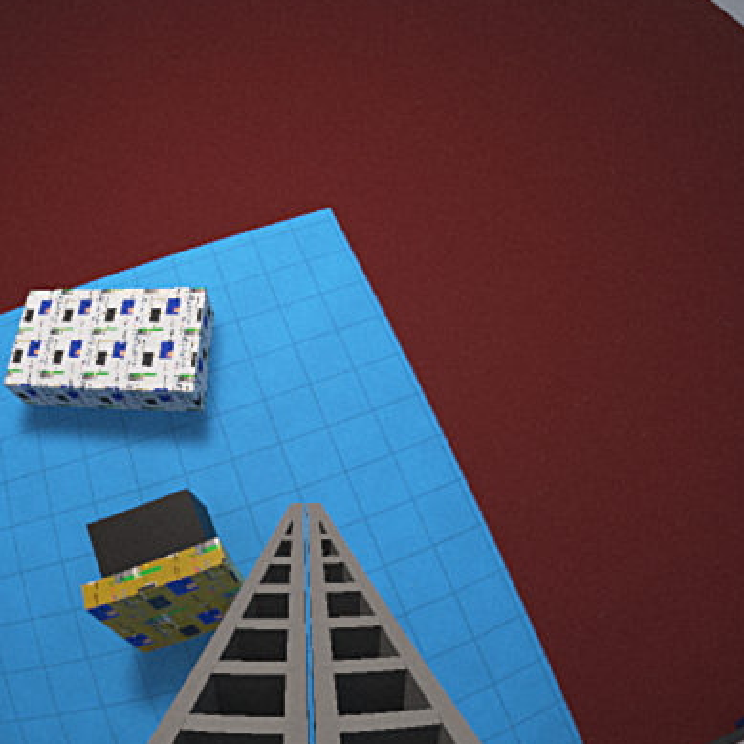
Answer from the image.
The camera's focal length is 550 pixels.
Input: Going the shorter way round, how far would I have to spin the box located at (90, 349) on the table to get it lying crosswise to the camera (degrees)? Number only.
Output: 2
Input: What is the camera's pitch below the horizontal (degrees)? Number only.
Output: 65
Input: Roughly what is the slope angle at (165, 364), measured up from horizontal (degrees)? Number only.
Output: 0
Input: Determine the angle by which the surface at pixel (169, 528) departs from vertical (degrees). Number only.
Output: 90
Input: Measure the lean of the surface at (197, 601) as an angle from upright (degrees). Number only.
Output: 22
